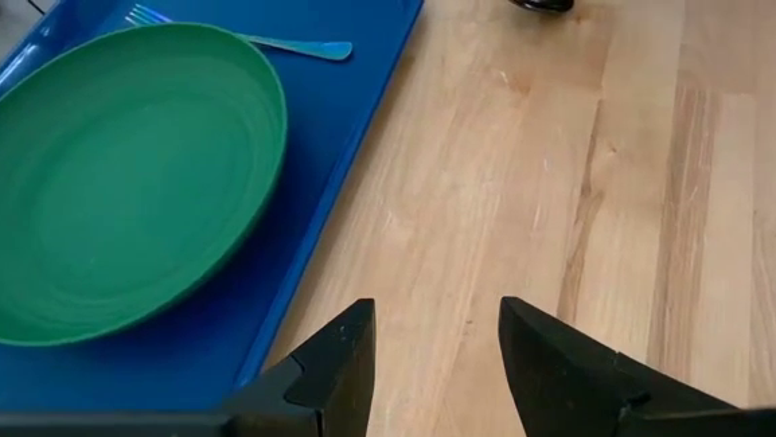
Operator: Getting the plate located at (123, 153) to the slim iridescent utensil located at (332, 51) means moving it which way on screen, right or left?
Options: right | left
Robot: right
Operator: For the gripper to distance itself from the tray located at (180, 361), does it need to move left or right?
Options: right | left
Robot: right
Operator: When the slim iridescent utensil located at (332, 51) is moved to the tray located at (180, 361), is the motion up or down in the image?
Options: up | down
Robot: down
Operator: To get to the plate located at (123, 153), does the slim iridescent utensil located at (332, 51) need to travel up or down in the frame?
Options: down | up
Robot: down
